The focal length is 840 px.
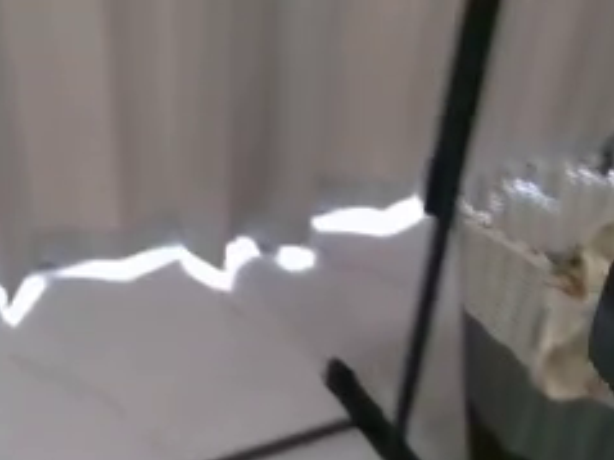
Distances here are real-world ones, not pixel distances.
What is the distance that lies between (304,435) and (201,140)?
0.581 meters

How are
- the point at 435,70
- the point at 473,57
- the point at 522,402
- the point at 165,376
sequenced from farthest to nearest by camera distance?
1. the point at 435,70
2. the point at 165,376
3. the point at 522,402
4. the point at 473,57

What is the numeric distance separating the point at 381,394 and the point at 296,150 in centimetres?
49.3

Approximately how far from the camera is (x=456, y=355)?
4.851ft

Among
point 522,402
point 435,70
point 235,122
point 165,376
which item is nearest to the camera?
point 522,402

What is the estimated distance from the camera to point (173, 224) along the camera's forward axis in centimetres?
164.7

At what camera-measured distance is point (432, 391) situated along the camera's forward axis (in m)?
1.387

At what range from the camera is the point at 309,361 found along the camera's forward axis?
1.436m

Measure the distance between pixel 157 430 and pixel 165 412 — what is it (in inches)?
1.61

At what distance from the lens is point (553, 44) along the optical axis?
179.2cm

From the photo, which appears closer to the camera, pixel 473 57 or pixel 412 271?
pixel 473 57

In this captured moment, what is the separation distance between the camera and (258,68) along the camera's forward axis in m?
1.506

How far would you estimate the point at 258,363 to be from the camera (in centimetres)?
141.7

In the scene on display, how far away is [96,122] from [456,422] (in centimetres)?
79.1

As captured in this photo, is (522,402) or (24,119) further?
(24,119)

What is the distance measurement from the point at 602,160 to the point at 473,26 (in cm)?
31.3

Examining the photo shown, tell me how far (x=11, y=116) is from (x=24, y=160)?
0.287 feet

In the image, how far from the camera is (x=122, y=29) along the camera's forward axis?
1.387m

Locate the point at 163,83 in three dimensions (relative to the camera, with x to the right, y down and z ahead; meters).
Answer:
(-0.257, -0.256, 1.481)

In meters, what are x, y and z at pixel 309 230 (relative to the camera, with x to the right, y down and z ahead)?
(0.001, 0.003, 1.693)

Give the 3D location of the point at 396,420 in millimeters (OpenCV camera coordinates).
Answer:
(128, 276, 1206)

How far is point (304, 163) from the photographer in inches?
63.46

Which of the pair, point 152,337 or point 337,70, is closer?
point 152,337
